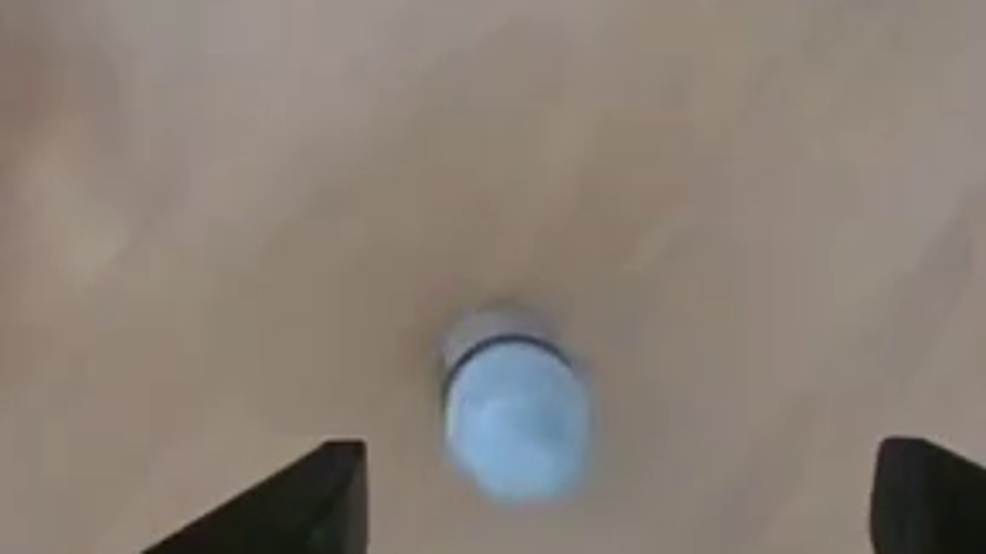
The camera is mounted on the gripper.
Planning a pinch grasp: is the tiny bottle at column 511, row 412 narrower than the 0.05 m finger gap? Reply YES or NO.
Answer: YES
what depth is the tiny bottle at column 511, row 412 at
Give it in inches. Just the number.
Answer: 5.5
